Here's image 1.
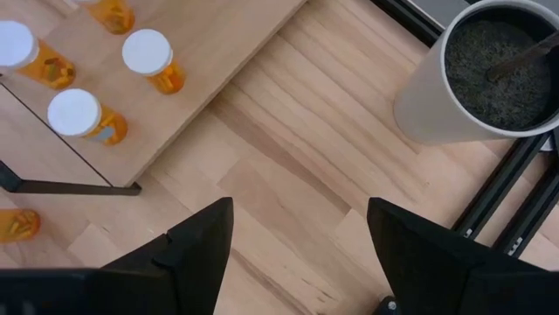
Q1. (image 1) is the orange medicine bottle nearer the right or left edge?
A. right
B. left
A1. B

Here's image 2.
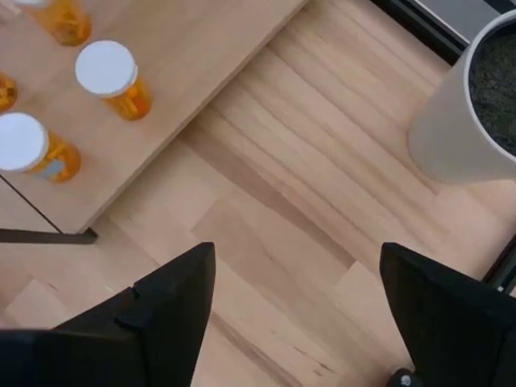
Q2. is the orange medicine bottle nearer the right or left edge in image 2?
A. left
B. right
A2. A

